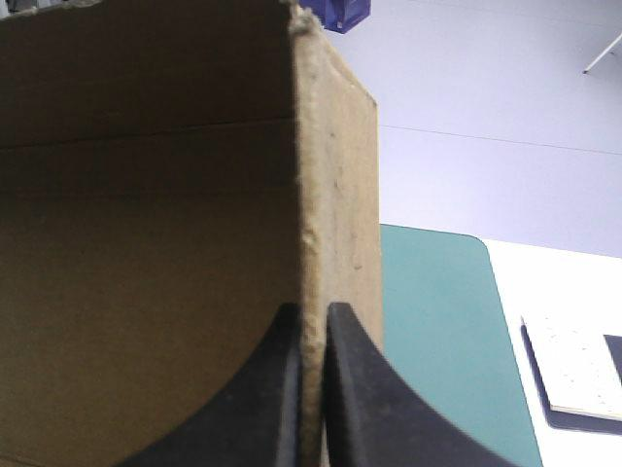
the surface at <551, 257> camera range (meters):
1.1
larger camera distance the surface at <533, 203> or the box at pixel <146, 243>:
surface at <533, 203>
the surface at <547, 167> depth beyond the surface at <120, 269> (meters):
2.3
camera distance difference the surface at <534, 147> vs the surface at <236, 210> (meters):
2.5
